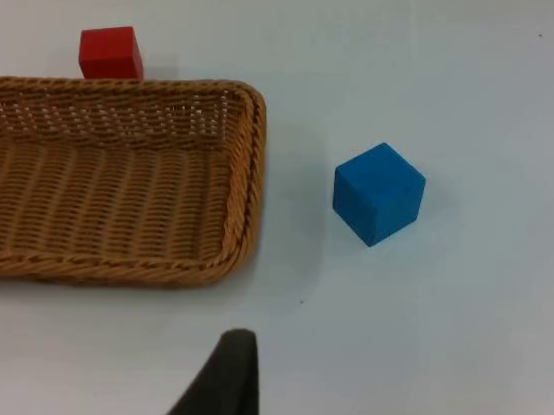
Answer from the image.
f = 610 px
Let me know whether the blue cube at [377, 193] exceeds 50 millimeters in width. Yep.
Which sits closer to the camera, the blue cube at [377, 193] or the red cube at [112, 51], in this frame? blue cube
